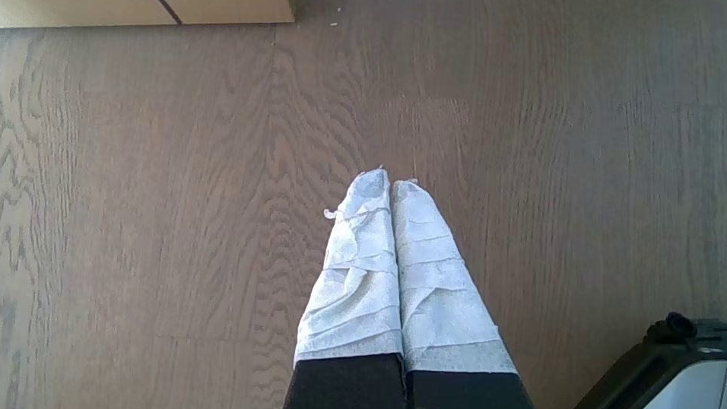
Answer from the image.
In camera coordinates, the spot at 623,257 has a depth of 25.0 inches.
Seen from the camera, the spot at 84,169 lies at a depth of 25.7 inches.
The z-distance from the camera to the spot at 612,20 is 26.7 inches.
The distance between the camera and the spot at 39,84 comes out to 26.4 inches.
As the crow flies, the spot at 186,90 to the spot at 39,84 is 8.3 inches.
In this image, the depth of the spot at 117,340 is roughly 24.5 inches.
